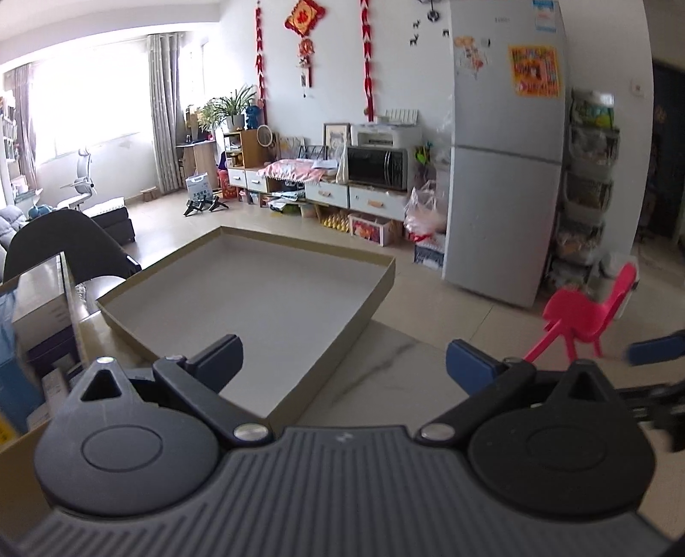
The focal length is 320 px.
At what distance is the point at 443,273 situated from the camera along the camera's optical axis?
1.69m

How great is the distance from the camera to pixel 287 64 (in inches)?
96.74

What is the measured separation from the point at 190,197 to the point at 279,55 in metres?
1.77

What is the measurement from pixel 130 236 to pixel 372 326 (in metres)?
2.97

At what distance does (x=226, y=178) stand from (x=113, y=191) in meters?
1.82

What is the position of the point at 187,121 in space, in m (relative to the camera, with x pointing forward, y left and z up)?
(3.942, 2.353, 2.081)

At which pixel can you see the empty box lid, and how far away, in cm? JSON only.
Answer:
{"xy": [274, 300], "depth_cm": 36.0}

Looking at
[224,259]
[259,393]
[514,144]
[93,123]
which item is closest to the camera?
[259,393]

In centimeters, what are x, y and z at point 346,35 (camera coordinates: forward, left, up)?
(199.0, 1.1, 174.3)

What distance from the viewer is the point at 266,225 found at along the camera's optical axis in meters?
2.65

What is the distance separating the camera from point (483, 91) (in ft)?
3.73

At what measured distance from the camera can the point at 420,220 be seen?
1.74m

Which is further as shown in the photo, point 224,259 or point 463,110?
point 463,110

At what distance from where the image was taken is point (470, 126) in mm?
1256

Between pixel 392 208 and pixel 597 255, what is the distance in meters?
1.28

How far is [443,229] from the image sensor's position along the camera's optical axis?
1731mm

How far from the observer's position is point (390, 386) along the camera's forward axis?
0.25 m

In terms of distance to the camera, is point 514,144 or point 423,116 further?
point 423,116
